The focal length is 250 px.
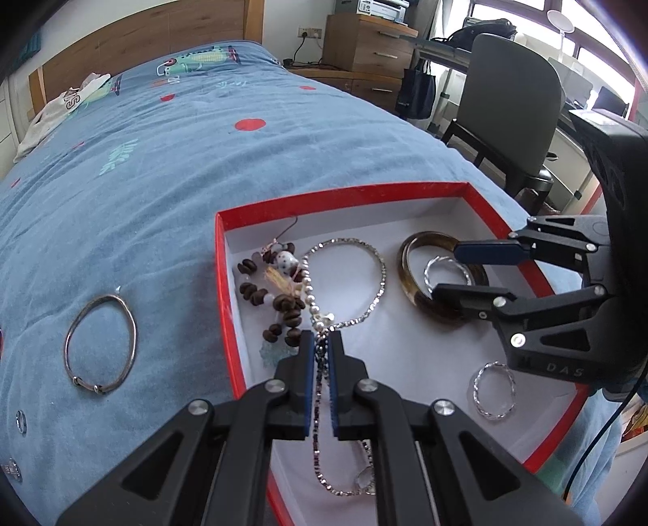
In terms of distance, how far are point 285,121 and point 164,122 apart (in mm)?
224

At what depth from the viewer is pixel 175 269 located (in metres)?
0.14

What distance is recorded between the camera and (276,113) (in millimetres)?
325

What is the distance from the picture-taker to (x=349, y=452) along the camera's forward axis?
0.10 meters

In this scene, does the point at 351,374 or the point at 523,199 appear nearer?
the point at 351,374

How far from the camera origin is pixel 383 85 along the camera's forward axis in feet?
4.13

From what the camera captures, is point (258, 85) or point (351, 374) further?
point (258, 85)

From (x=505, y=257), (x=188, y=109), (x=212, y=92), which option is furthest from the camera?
(x=212, y=92)

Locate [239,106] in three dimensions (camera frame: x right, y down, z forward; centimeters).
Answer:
(-14.2, -28.9, 34.6)

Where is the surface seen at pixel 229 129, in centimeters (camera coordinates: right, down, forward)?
(-12.2, -19.1, 27.7)

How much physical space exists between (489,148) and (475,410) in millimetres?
923

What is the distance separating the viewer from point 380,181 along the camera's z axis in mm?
219

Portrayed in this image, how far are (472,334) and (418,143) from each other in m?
0.28

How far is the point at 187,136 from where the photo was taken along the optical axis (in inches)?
10.37

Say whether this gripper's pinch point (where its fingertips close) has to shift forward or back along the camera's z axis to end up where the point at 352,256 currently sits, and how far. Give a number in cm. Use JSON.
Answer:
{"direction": "forward", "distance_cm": 3.5}

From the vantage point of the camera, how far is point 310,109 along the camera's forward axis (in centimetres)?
34.5

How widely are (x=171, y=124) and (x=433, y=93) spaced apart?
157.6 cm

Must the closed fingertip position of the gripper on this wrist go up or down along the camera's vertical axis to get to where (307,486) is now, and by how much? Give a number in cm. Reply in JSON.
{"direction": "down", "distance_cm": 6.8}

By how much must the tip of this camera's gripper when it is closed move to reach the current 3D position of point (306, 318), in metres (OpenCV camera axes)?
(-0.008, -0.010, 0.005)

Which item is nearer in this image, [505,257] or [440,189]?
[505,257]

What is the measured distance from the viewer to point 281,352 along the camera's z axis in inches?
4.86

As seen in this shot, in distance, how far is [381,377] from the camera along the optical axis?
0.12 metres

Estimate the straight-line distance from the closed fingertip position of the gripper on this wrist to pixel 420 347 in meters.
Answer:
0.06

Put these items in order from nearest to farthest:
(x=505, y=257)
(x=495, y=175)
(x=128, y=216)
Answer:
(x=505, y=257)
(x=128, y=216)
(x=495, y=175)

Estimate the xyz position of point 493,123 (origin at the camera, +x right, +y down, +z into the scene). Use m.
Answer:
(0.611, -0.530, 0.605)

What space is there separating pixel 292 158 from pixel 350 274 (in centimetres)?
14.5

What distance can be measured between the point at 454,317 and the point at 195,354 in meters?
0.15
